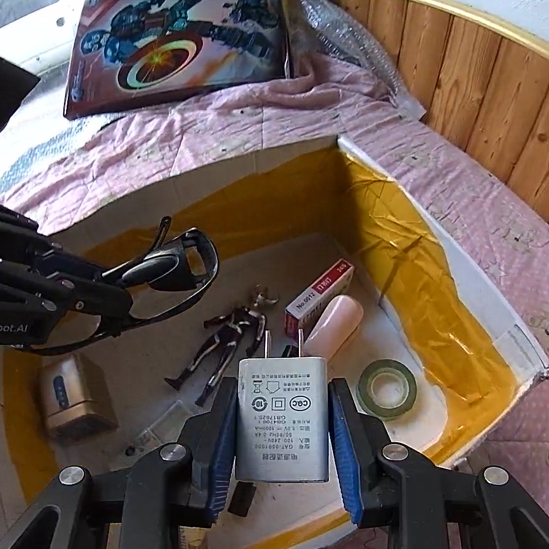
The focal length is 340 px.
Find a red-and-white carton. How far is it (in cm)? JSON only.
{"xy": [319, 291], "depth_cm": 26.1}
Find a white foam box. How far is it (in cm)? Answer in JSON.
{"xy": [478, 283], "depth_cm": 17.6}
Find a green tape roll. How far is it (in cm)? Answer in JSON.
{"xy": [387, 383], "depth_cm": 25.4}
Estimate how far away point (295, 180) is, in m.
0.264
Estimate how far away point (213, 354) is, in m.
0.269
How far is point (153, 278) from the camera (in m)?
0.190
